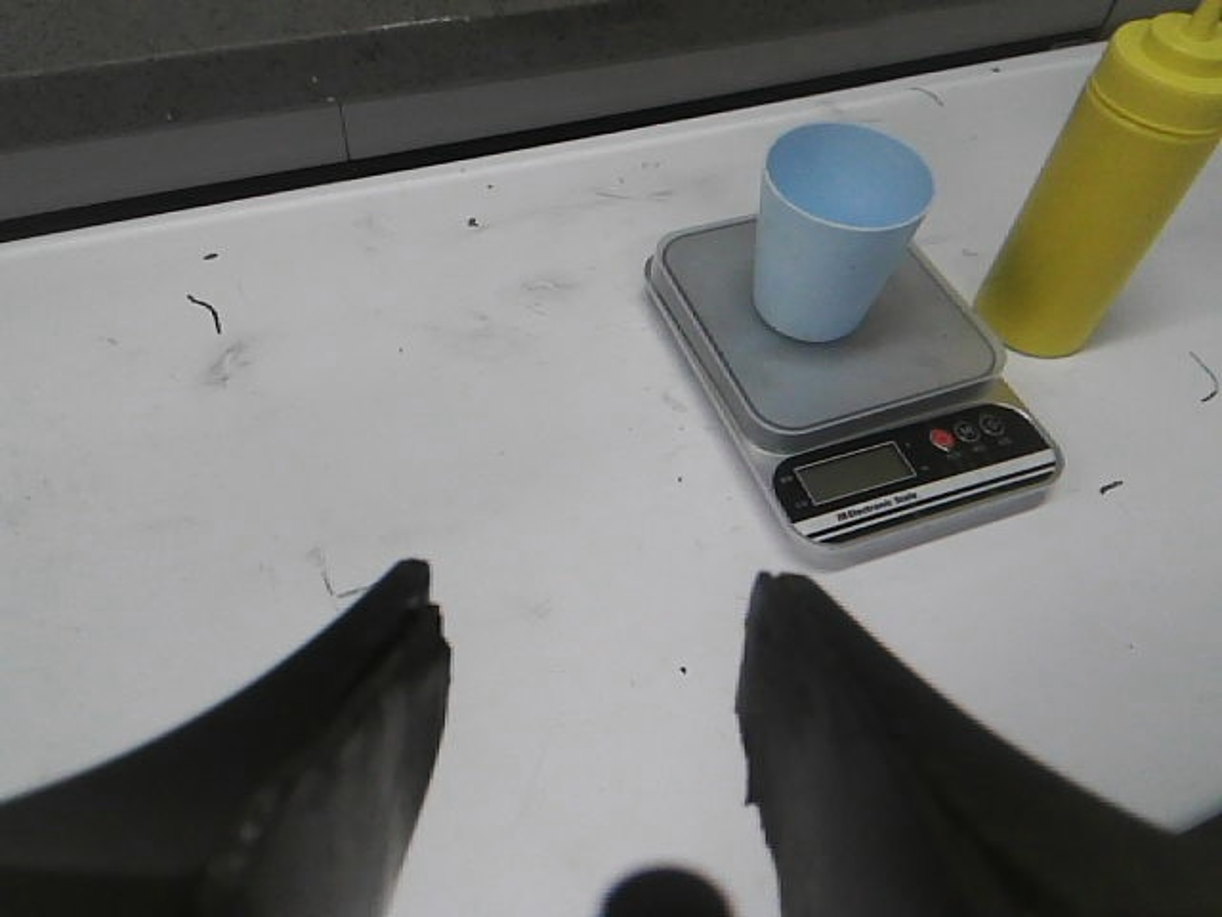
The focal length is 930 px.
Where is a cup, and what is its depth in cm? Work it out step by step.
Pixel: (846, 190)
Edge pixels: (775, 327), (873, 130)
Span in the image = sqrt((873 - 775)**2 + (327 - 130)**2) = 220 px
Actual span ~ 10.0 cm
Distance from the camera = focal length * actual span / span in the image = 930 * 10.0 / 220 = 42.3 cm
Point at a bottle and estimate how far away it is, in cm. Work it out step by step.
Pixel: (1142, 128)
Edge pixels: (1056, 140), (1174, 207)
Span in the image = sqrt((1174 - 1056)**2 + (207 - 140)**2) = 136 px
Actual span ~ 6.2 cm
Distance from the camera = focal length * actual span / span in the image = 930 * 6.2 / 136 = 42.4 cm
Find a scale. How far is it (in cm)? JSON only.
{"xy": [884, 438], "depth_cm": 44.8}
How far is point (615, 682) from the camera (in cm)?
38.6
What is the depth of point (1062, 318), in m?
0.499
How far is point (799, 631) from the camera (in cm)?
10.5
